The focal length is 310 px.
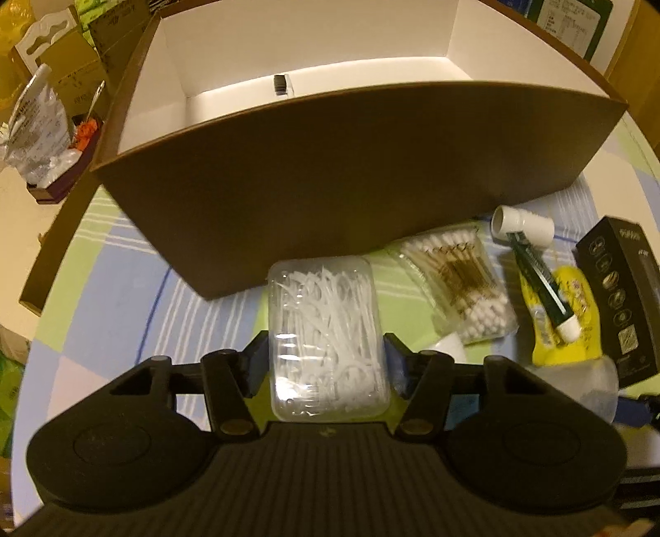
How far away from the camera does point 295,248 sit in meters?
0.155

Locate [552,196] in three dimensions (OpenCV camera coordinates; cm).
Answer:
(20.5, -6.1, 22.1)

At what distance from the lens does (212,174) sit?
9.4 centimetres

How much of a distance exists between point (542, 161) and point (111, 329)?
31.1 centimetres

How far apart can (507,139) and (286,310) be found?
0.140 metres

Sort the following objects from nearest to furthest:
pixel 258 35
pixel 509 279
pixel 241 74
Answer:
1. pixel 509 279
2. pixel 258 35
3. pixel 241 74

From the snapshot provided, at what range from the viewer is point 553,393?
6.1 cm

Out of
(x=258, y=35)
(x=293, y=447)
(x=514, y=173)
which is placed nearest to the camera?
(x=293, y=447)

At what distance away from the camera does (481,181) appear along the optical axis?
159 millimetres

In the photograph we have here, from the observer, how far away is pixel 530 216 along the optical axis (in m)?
0.184

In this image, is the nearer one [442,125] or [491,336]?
[442,125]

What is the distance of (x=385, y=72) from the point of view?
0.293 metres

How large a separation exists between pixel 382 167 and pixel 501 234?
12.2 cm

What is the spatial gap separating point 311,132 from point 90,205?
0.245 meters

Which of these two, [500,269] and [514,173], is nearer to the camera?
[514,173]

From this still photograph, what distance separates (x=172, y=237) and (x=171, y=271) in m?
0.087

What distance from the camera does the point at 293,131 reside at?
91mm

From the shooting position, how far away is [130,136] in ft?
0.347

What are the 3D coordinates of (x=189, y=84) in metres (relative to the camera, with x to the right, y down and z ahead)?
(-0.146, -0.187, 0.260)

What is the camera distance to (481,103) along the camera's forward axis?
0.102 m

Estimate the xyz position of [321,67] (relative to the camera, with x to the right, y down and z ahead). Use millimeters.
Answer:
(-8, -219, 295)

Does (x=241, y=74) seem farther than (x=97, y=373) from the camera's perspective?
Yes

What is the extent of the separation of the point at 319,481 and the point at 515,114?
156mm
